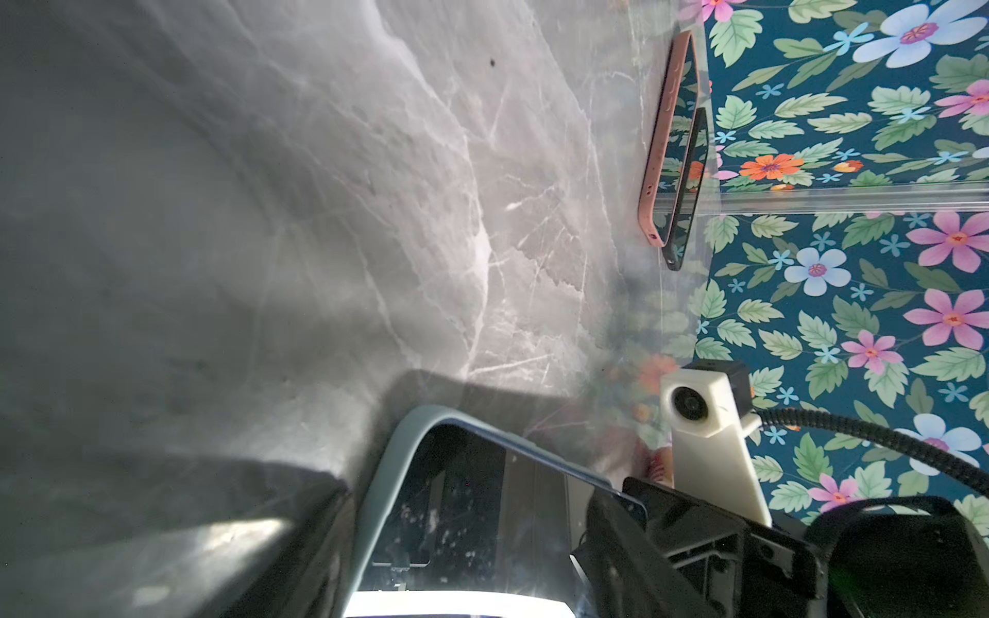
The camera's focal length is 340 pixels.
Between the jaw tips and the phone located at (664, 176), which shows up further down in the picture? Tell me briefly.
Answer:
In the picture, the jaw tips appear further down.
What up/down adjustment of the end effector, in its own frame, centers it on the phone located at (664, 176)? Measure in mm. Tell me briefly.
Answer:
It's 54 mm up.
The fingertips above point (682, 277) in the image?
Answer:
No.
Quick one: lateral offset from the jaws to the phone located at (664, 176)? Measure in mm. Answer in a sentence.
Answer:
The sideways correction needed to align the end effector with the phone located at (664, 176) is 164 mm right.
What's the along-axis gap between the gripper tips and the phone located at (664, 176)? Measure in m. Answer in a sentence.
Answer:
The forward distance from the fingertips along the tool axis to the phone located at (664, 176) is 0.25 m.
